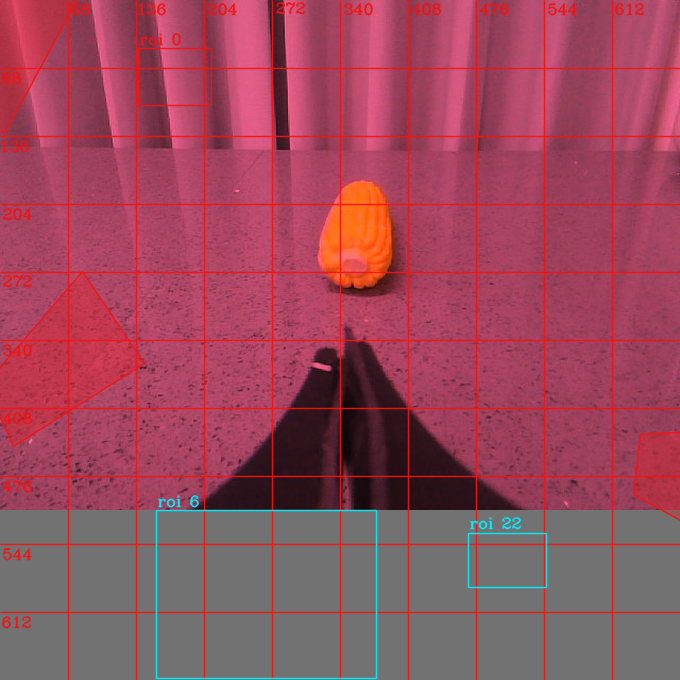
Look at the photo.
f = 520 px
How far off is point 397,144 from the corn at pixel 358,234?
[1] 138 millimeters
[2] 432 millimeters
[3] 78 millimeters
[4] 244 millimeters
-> 2
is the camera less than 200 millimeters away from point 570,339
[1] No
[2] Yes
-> 1
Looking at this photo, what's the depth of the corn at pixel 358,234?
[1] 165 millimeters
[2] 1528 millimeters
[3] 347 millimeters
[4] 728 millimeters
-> 3
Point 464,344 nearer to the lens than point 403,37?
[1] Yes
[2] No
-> 1
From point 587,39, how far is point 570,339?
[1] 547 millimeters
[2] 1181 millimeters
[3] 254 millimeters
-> 1
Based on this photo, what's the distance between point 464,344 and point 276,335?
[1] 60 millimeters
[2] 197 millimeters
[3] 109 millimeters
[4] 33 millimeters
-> 3
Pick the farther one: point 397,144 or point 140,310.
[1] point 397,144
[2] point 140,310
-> 1
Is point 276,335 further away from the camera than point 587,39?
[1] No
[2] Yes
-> 1
